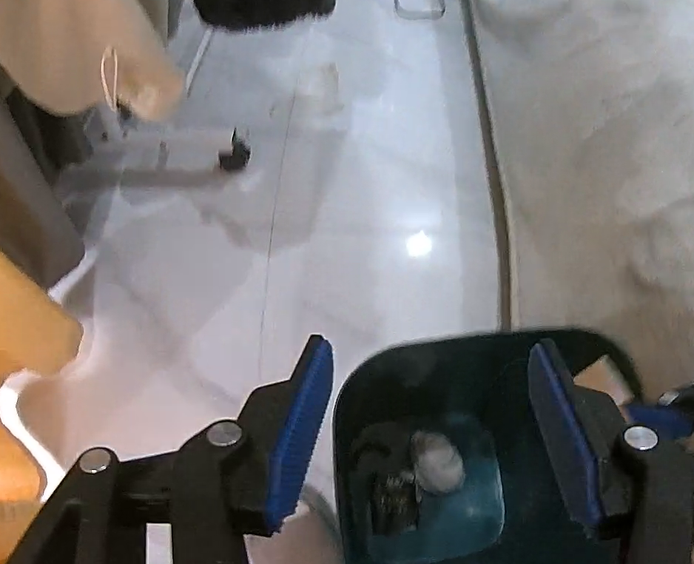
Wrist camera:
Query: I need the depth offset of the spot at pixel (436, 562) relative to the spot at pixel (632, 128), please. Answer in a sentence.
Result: The front-to-back separation from the spot at pixel (632, 128) back to the spot at pixel (436, 562) is 14.8 cm.
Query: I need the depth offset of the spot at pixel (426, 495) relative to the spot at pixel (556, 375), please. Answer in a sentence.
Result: The front-to-back separation from the spot at pixel (556, 375) back to the spot at pixel (426, 495) is 38.5 cm.
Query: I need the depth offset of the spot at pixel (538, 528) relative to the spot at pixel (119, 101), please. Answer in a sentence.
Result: The front-to-back separation from the spot at pixel (119, 101) back to the spot at pixel (538, 528) is 7.3 cm.
